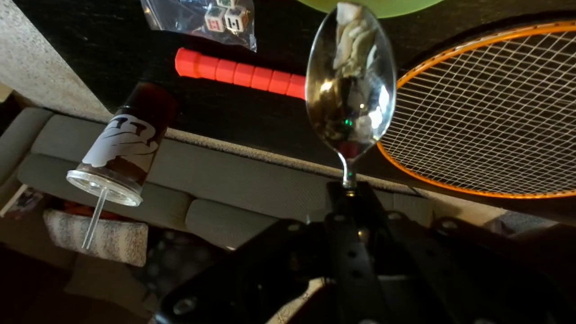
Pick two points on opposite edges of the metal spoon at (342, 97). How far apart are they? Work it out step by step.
Actual size: about 4.4 cm
Edges: (305, 95), (394, 102)
Size in pixels = sqrt((394 - 305)^2 + (102 - 95)^2) = 89 px
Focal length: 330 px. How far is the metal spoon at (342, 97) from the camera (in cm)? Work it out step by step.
Depth = focal length * actual size / size in pixels = 330 * 4.4 / 89 = 16.3 cm
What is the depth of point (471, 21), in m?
0.252
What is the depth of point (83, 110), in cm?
138.2
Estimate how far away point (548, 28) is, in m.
0.227
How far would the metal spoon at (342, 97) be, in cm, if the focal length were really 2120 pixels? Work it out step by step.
Depth = focal length * actual size / size in pixels = 2120 * 4.4 / 89 = 104.8 cm
